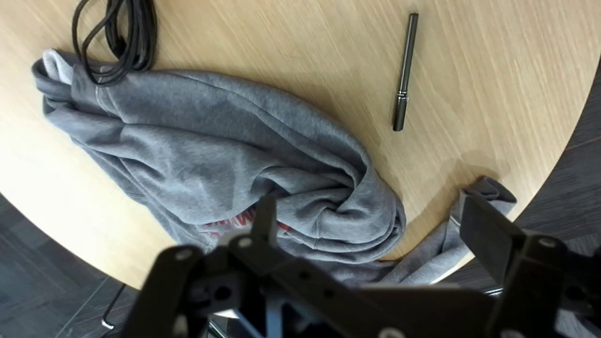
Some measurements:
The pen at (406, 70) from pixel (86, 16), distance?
approximately 39.1 centimetres
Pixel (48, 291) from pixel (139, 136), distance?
approximately 203.7 centimetres
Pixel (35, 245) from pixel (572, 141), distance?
approximately 236.4 centimetres
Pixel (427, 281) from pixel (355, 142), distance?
approximately 25.6 centimetres
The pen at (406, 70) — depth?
approximately 39.1 centimetres
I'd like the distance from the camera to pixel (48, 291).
approximately 191.8 centimetres
